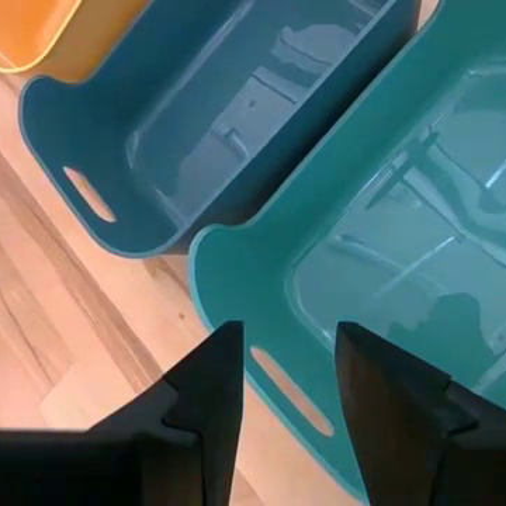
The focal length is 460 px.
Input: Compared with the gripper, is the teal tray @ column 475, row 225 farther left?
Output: nope
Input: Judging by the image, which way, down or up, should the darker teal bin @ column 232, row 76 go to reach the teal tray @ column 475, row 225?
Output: down
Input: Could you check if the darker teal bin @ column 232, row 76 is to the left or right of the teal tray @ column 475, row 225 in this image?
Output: left
